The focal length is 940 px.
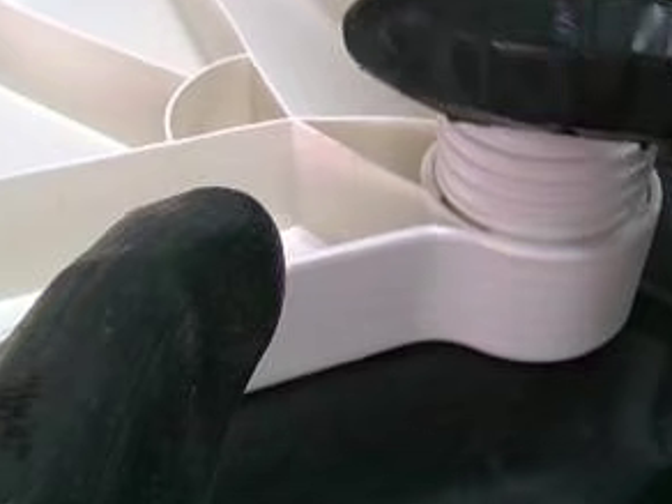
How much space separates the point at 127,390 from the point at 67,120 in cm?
17.9

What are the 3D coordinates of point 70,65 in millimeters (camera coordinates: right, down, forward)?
(-62, -44, 227)

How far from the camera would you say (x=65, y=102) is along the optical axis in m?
0.234

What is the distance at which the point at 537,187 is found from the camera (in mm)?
158

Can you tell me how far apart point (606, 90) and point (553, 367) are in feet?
0.266

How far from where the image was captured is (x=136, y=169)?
0.181m

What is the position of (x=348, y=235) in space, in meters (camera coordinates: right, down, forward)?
(0.003, -0.003, 0.196)

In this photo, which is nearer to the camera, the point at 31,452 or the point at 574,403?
the point at 31,452

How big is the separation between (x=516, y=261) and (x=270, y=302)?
7.8 cm

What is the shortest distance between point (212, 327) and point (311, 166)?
110 mm

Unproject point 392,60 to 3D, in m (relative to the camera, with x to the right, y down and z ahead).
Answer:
(0.009, -0.030, 0.147)

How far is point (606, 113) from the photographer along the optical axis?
0.460 ft

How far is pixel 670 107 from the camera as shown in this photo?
137 mm

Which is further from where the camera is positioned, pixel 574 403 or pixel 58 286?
pixel 574 403

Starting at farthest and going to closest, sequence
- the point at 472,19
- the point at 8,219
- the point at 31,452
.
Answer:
the point at 8,219 → the point at 472,19 → the point at 31,452

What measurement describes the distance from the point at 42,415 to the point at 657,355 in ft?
0.566

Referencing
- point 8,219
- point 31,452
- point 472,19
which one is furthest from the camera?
point 8,219

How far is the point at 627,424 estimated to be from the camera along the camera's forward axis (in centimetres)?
19.8

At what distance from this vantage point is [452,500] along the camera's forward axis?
0.599 ft

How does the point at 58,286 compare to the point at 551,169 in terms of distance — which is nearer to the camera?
the point at 58,286

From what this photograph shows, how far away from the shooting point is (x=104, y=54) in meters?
0.218

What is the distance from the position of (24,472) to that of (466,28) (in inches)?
3.92

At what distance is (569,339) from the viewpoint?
0.607ft
